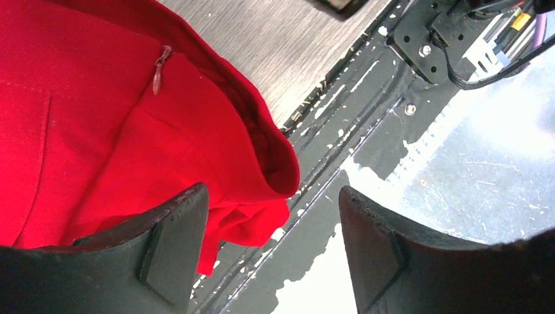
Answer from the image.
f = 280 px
- Depth of point (216, 229) from the viewer?
A. 9.6 inches
B. 40.6 inches
C. 19.8 inches
D. 4.7 inches
- A.
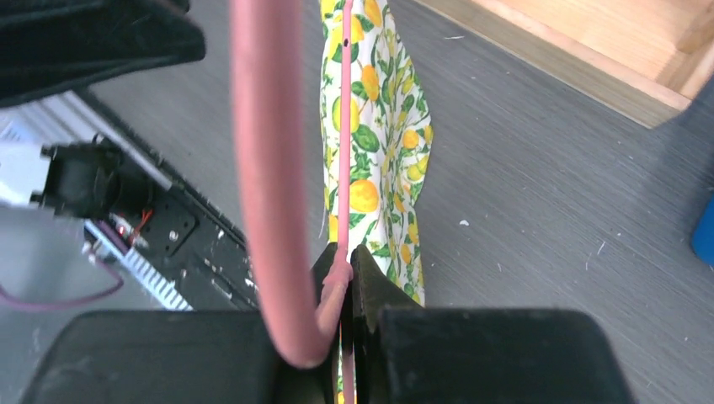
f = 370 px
- Depth of point (22, 223) from the viewer?
A. 21.0 inches
B. 9.8 inches
- A.
